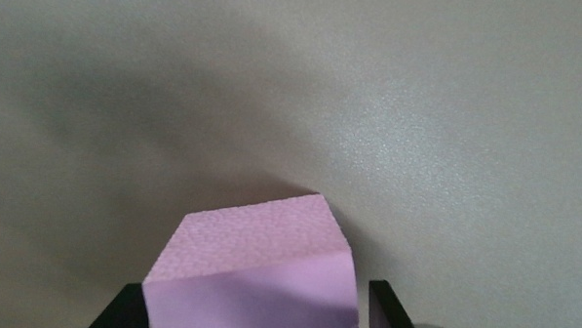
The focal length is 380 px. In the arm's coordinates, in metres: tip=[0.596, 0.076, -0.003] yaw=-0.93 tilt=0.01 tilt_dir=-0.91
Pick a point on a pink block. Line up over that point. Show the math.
Pink block: pixel (252, 306)
Spot straight below the gripper: (259, 286)
Error right in the image: about 0.001 m
Error up in the image: about 0.025 m (as if seen from straight overhead; perspective puts the point's pixel below the landing spot)
Image right, in the arm's axes = (cos(yaw), sin(yaw)) = (cos(-0.93), sin(-0.93)) = (0.598, -0.802)
Image up, in the arm's axes = (-sin(yaw), cos(yaw)) = (0.802, 0.598)
Move = error right * image right + error up * image up = 0.001 * (0.598, -0.802) + 0.025 * (0.802, 0.598) = (0.021, 0.014) m
Target = tip + move = (0.596, 0.076) + (0.021, 0.014) = (0.617, 0.090) m
Distance to move = sqrt(0.021^2 + 0.014^2) = 0.025 m
Already lined up (within 0.02 m)? 0.025 >= 0.02, so no
